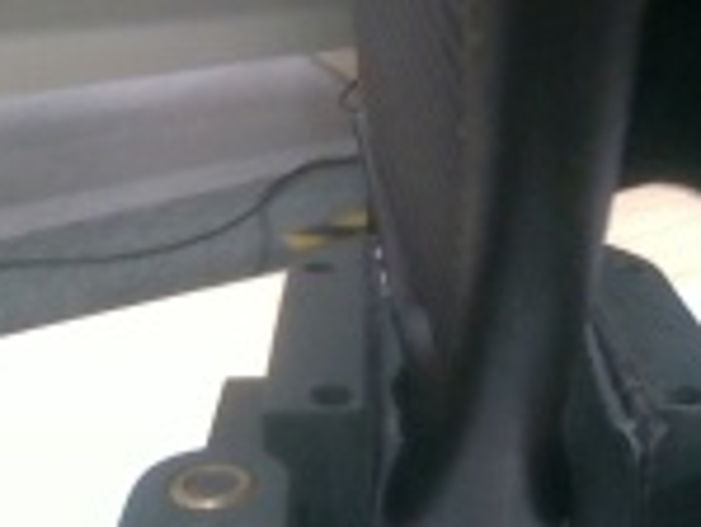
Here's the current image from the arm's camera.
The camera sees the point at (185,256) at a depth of 1.6 m.
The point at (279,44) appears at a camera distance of 1.7 m.
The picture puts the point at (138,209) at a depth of 1.7 m.
